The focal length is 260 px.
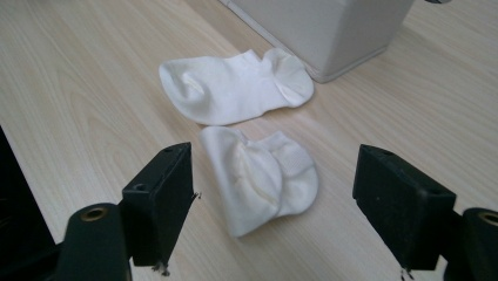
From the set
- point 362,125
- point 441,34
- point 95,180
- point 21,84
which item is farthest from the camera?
point 441,34

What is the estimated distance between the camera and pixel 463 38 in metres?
0.30

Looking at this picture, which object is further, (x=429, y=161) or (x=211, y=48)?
(x=211, y=48)

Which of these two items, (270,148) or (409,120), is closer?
(270,148)

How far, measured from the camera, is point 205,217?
20.5 cm

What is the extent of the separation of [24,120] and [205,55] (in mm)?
195

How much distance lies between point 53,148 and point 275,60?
0.23 meters

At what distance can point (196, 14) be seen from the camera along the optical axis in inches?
12.80

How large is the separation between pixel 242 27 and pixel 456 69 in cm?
24.7

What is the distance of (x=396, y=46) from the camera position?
29.8cm

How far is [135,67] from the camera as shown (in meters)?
0.28

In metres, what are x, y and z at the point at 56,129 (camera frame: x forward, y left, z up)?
(0.246, 0.187, 0.011)

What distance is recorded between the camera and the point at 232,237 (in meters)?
0.20

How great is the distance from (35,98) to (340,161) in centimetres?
31.3

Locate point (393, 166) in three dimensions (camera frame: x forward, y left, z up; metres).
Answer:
(0.078, -0.044, -0.008)

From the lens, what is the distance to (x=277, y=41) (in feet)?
0.95

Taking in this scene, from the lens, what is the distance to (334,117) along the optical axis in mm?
251

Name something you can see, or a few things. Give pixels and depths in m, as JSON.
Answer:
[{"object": "long white fabric bin", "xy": [328, 29], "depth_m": 0.220}]
